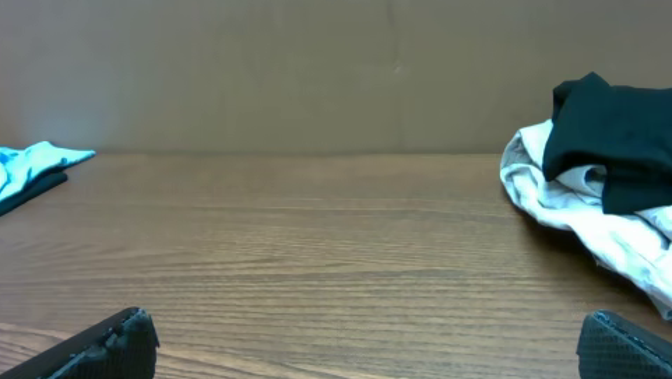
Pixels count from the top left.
* **the surface at (315, 88) depth from viewpoint:** 630 mm
* **the surface at (576, 14) depth from viewpoint:** 489 mm
* **the surface at (417, 239) depth from viewpoint:** 455 mm
* **the surface at (664, 77) depth from viewpoint:** 500 mm
* **the surface at (486, 220) depth from viewpoint:** 468 mm
* **the surface at (517, 188) depth from viewpoint:** 449 mm
* **depth reading for the surface at (369, 109):** 625 mm
* **3D dist the surface at (369, 109) to the surface at (517, 188):** 249 mm
